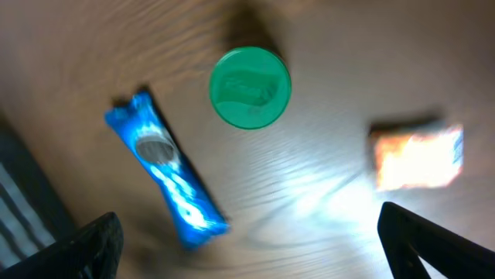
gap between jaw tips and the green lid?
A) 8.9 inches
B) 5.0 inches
B) 5.0 inches
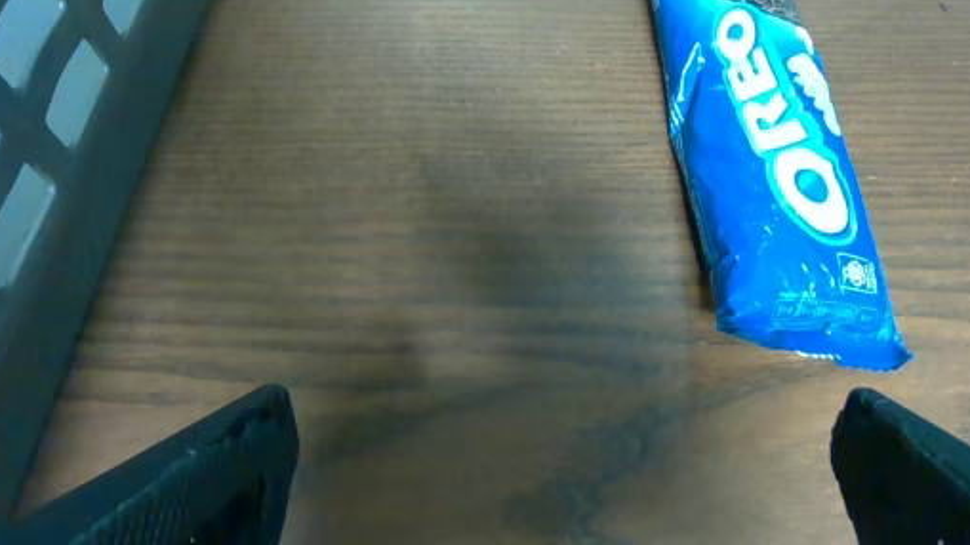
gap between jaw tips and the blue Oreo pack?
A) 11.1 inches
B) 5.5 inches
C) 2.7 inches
B) 5.5 inches
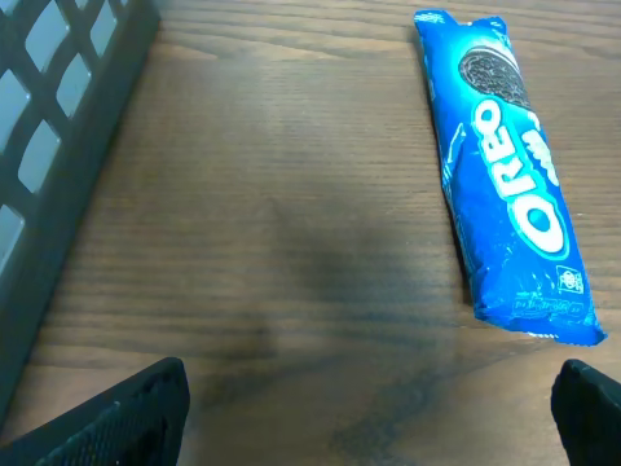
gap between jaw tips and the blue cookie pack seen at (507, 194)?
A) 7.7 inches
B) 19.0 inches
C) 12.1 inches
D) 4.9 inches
D) 4.9 inches
